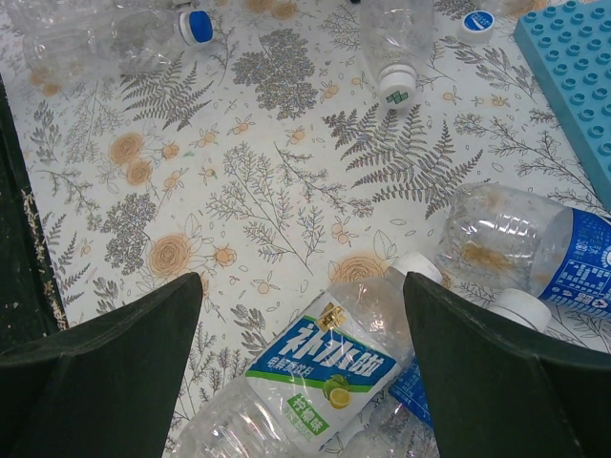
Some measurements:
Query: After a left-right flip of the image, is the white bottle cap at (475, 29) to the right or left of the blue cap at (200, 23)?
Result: left
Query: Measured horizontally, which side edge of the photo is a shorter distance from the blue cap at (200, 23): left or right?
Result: left
